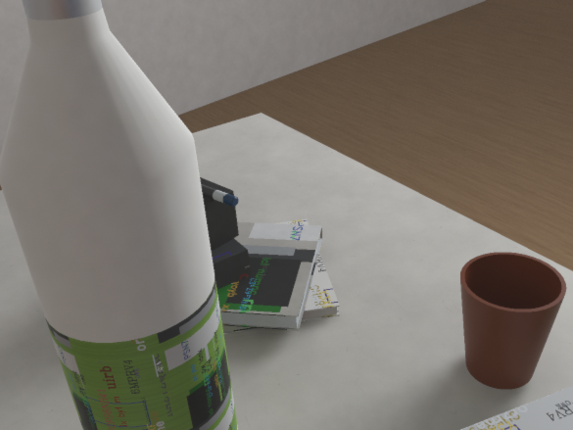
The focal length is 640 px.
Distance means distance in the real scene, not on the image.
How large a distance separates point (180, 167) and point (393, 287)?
0.34m

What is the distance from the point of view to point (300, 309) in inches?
20.41

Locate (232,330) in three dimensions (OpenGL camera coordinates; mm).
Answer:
(-45, -98, -539)

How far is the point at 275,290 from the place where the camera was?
54.1cm

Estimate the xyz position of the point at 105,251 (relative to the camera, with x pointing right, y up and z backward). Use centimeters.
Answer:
(-7.7, -1.6, -27.6)

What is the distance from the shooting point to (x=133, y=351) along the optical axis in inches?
11.98

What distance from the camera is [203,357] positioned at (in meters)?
0.33

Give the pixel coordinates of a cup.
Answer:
(506,331)

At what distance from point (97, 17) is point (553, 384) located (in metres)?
0.40

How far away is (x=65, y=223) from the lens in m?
0.27

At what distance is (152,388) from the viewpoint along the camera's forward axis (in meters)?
0.32

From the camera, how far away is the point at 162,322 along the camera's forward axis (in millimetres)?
303

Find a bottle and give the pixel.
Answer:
(120, 261)

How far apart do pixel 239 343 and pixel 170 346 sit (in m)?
0.22

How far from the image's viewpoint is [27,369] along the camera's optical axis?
0.52 m
